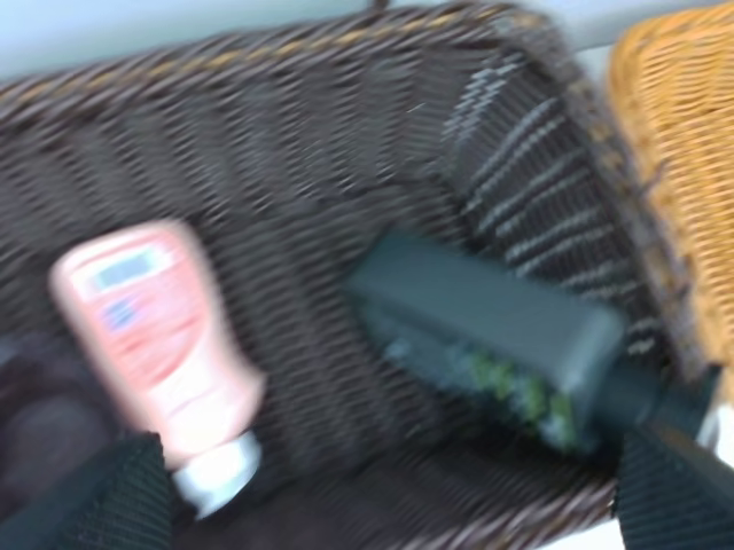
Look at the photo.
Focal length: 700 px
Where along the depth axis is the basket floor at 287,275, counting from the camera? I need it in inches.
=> 14.8in.
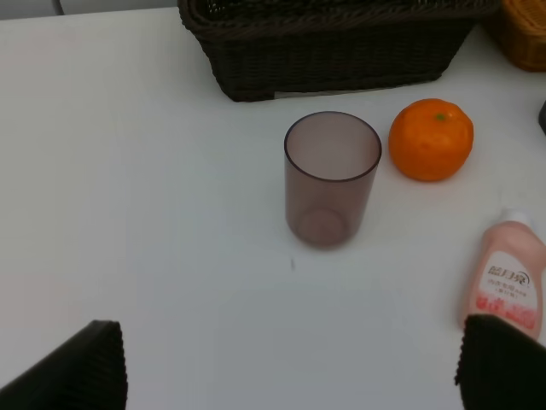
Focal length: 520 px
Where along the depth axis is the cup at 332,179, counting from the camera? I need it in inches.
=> 14.1in.
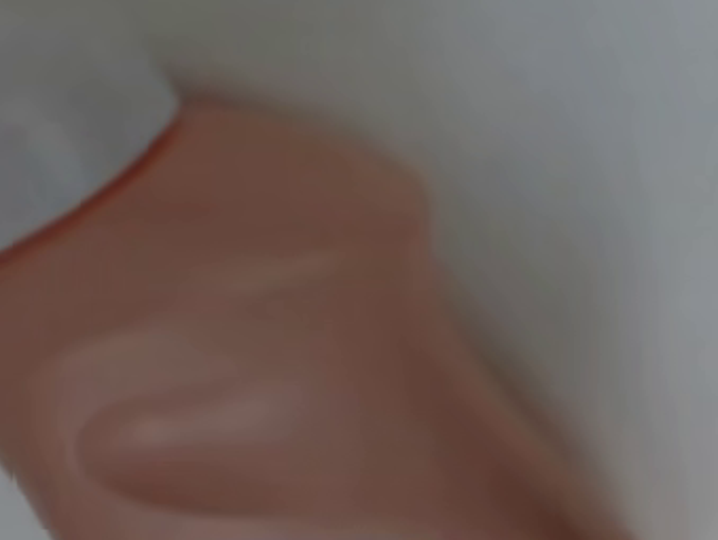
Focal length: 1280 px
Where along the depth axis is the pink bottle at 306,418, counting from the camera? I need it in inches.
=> 4.8in.
